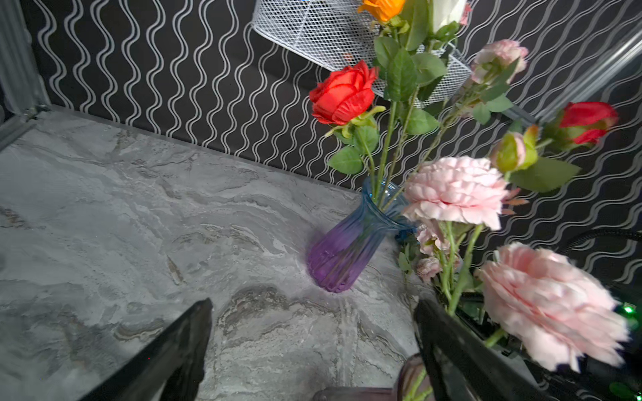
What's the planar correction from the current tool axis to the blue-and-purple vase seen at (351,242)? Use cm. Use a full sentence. It's 6.0 centimeters to the right and 16.4 centimeters down in the gripper's frame.
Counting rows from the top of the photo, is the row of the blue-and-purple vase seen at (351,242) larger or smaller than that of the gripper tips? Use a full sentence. The row number is smaller for the blue-and-purple vase seen at (351,242).
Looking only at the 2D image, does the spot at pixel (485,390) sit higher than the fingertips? No.
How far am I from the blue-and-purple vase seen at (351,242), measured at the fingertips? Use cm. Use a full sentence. The blue-and-purple vase seen at (351,242) is located 30.2 centimeters from the end effector's fingertips.
